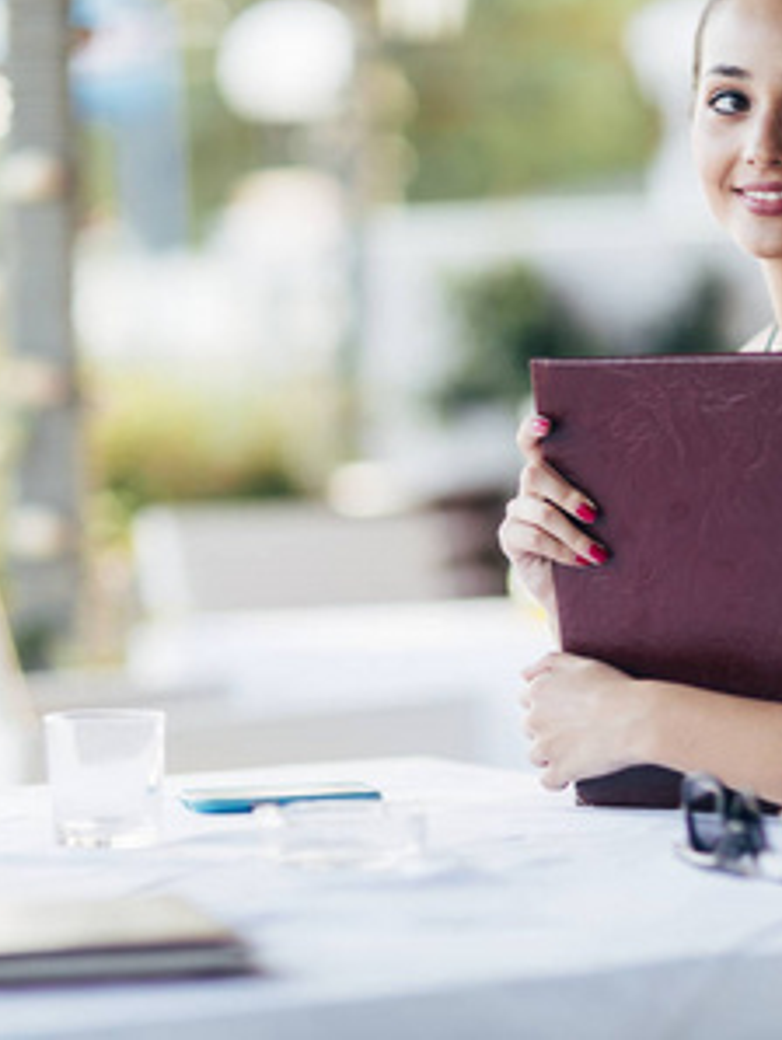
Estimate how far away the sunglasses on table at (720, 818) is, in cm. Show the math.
Edge pixels: (718, 780), (718, 870)
Actual size ~ 5.5 cm
Apparent size = 870 - 780 = 90 px
Focal length ~ 3370 px
Depth = focal length * actual size / apparent size = 3370 * 5.5 / 90 = 205.9 cm
